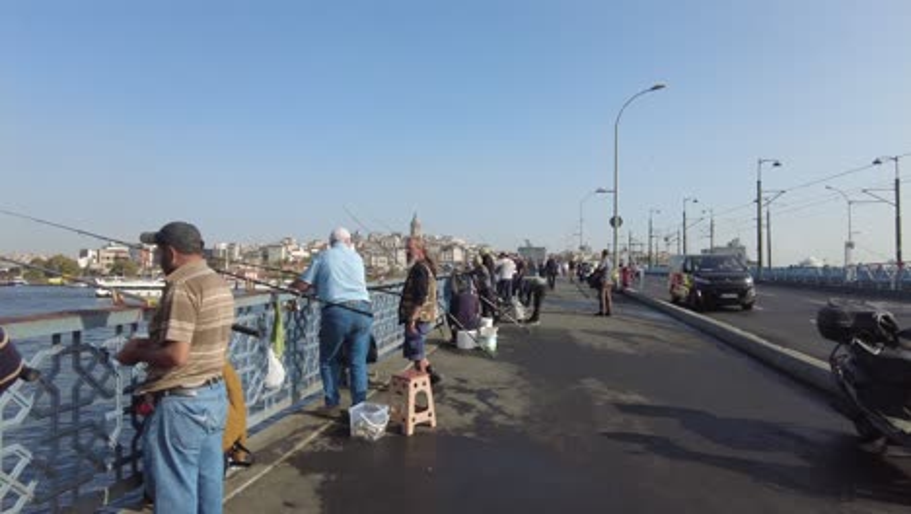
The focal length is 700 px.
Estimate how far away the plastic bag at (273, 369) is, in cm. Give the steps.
Endpoints: (272, 344), (269, 389)
Actual size ≈ 37.3 cm
Apparent size = sqrt((272 - 269)^2 + (389 - 344)^2) = 45 px
Depth = focal length * actual size / apparent size = 700 * 37.3 / 45 = 580.2 cm
